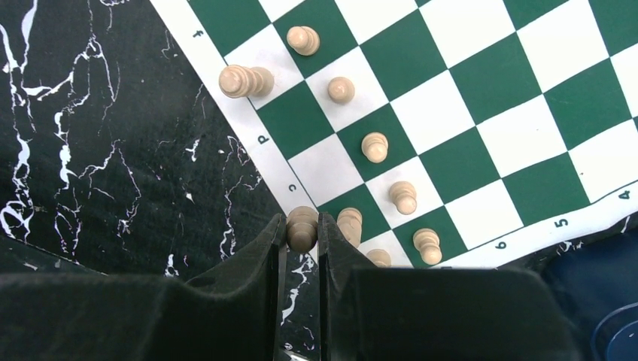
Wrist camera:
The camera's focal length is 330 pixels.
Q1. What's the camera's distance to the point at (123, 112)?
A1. 22.0 centimetres.

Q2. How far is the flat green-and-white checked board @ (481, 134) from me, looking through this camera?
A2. 19.2 centimetres.

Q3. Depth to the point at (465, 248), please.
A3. 21.4 centimetres.

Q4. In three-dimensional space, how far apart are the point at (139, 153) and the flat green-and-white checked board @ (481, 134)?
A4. 22.5 centimetres.

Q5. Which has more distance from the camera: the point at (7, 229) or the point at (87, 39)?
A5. The point at (7, 229).

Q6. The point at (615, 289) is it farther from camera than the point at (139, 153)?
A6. No.

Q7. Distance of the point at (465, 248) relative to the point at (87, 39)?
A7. 28.1 centimetres.

